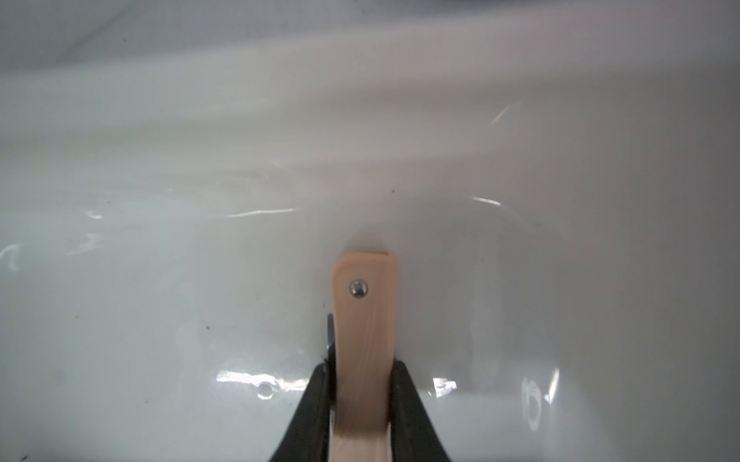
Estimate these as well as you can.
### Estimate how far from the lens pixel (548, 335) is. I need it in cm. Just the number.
8.9

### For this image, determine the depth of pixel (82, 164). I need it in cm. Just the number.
8.9

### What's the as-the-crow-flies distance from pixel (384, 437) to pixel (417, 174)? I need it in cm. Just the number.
8.2

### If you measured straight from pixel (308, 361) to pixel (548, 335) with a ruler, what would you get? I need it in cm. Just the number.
8.7

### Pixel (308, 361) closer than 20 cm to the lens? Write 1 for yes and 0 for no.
1

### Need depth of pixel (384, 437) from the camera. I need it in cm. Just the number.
8.6

